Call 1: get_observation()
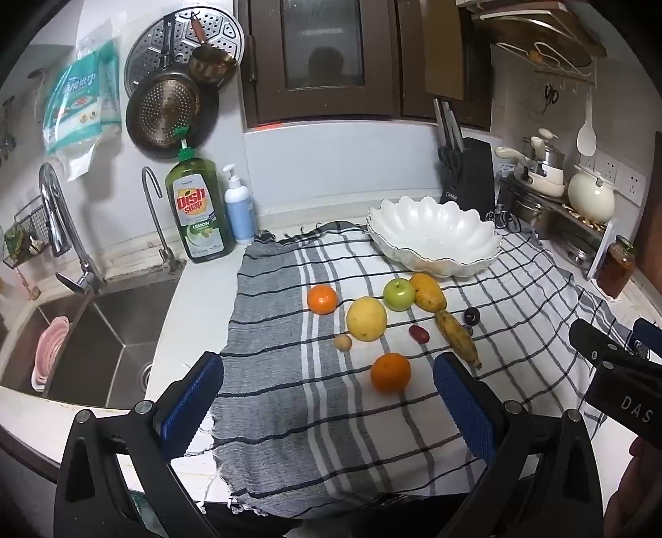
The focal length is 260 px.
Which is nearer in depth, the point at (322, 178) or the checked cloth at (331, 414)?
checked cloth at (331, 414)
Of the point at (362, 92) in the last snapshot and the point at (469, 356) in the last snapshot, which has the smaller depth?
point at (469, 356) in the last snapshot
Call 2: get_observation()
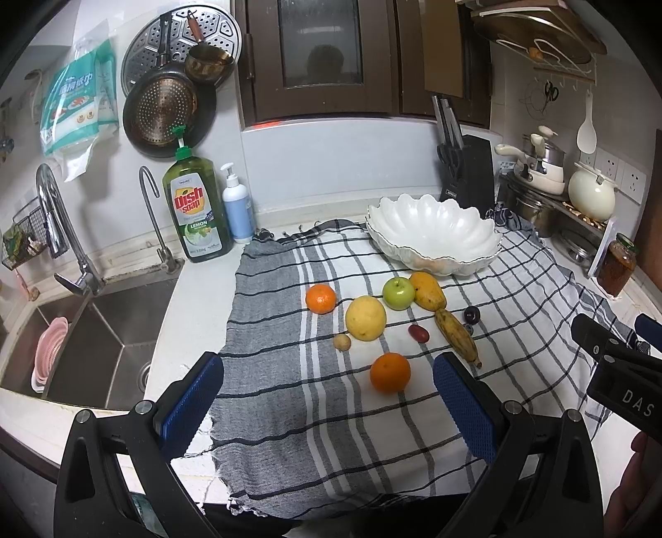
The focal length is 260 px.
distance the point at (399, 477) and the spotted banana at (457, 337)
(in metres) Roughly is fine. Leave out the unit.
0.19
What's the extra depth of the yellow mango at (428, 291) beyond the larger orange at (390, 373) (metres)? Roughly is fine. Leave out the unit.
0.11
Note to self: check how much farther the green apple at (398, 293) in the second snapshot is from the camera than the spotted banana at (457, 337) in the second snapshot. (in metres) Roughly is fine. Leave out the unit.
0.06
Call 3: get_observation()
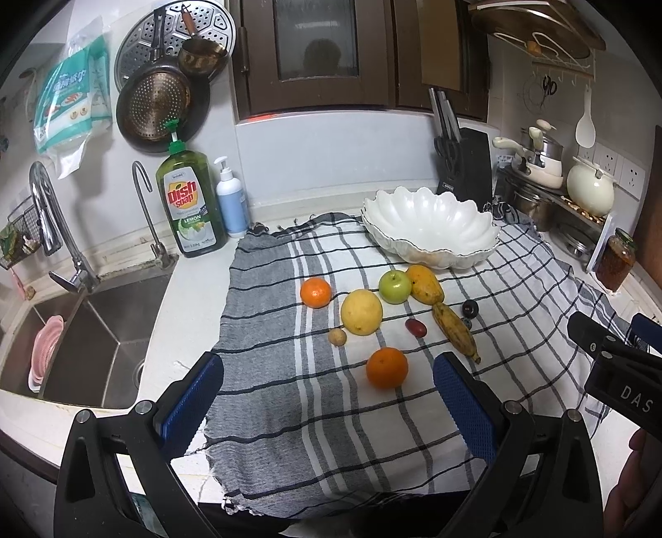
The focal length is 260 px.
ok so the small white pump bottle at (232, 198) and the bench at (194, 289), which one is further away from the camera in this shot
small white pump bottle
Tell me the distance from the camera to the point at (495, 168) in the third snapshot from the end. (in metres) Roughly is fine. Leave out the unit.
0.58
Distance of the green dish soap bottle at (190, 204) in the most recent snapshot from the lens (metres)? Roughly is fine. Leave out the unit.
0.43
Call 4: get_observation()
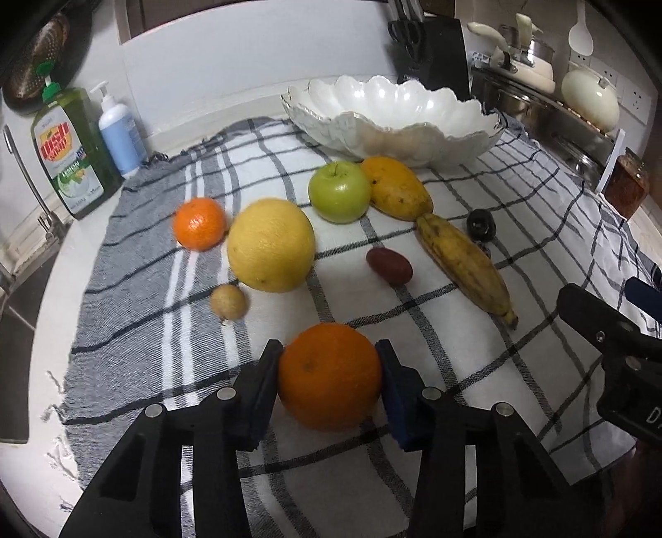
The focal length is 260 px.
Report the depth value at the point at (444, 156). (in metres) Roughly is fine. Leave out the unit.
0.21
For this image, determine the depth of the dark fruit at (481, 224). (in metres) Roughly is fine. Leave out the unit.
0.17
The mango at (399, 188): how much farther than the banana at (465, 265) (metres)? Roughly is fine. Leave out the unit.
0.04
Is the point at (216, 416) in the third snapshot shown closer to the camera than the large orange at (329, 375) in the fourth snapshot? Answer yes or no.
No
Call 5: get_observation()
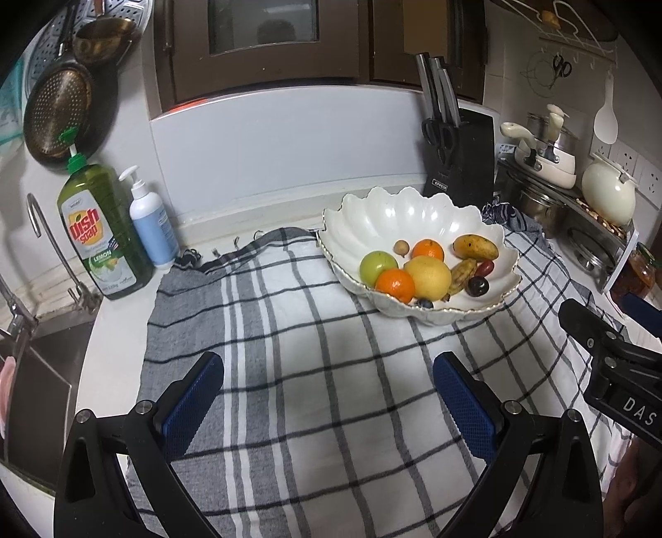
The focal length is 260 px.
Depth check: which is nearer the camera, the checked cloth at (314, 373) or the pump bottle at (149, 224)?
checked cloth
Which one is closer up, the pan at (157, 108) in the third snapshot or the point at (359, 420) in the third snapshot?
point at (359, 420) in the third snapshot
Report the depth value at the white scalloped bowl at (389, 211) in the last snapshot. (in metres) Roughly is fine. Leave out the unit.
0.42
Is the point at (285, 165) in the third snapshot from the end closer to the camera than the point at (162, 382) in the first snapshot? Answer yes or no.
No
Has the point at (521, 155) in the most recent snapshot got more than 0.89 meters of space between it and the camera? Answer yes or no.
No
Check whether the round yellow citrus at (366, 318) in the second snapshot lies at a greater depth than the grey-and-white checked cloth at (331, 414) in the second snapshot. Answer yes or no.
Yes
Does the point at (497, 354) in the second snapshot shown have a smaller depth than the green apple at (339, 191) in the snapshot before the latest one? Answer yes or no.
No
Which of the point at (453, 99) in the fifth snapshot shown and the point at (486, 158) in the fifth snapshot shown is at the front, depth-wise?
point at (453, 99) in the fifth snapshot shown
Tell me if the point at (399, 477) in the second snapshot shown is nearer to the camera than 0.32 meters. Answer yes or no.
Yes
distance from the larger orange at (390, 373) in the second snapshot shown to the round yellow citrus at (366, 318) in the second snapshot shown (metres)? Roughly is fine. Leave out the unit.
0.08
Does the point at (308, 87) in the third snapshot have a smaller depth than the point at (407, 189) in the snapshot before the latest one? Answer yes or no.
No
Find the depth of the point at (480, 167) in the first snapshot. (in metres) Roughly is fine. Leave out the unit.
0.51
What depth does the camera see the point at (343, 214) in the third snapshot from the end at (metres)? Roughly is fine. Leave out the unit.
0.58
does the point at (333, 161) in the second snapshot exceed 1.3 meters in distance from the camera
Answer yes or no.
No
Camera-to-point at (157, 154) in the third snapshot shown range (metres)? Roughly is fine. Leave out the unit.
0.44
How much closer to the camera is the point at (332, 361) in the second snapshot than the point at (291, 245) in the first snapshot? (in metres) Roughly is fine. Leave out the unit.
0.22
